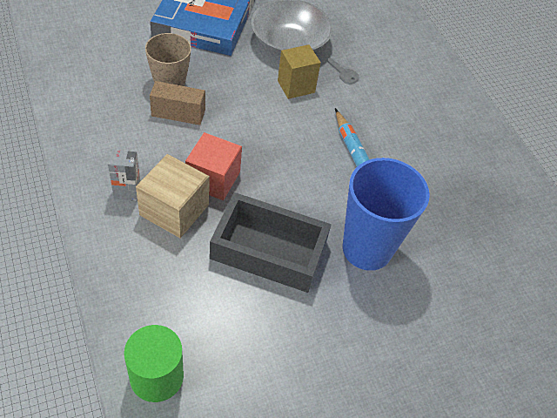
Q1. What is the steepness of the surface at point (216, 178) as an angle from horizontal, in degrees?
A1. 90 deg

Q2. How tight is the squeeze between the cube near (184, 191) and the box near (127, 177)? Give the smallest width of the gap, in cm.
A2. 1.2cm

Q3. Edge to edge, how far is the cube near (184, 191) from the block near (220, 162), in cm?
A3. 0.7cm

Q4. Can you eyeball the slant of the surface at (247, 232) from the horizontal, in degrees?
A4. 0 deg

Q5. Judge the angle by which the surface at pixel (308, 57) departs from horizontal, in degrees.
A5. 0 deg

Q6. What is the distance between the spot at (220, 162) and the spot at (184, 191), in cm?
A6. 5.2cm

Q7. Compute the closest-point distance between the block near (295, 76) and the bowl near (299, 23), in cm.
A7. 0.8cm

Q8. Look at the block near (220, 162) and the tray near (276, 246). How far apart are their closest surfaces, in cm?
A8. 1.4cm

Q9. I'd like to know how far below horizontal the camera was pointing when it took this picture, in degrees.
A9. 53 deg

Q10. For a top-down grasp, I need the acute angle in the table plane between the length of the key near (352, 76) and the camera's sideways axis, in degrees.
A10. 51 deg

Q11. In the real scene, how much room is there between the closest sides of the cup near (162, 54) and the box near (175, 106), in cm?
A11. 0.7cm

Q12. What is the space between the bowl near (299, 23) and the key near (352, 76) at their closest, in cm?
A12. 1.7cm

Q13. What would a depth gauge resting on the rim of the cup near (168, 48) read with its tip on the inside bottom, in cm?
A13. 5.0cm

